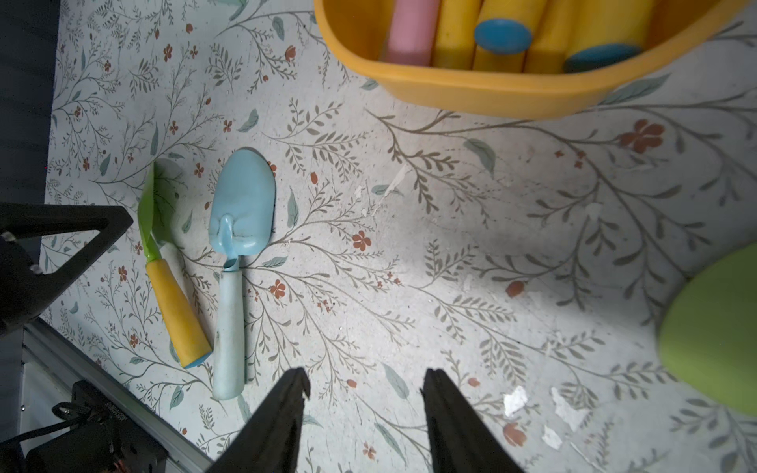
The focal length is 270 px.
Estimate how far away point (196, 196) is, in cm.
27.8
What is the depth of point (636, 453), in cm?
13.6
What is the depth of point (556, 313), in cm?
15.0
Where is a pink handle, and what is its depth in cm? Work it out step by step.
Location: (416, 45)
Opposite edges: (390, 26), (434, 35)
Size in pixels = sqrt((434 - 390)^2 + (35 - 26)^2) = 45 px
Real size ≈ 2.4 cm
Distance = focal length * real size / size in pixels = 270 * 2.4 / 45 = 14.4 cm
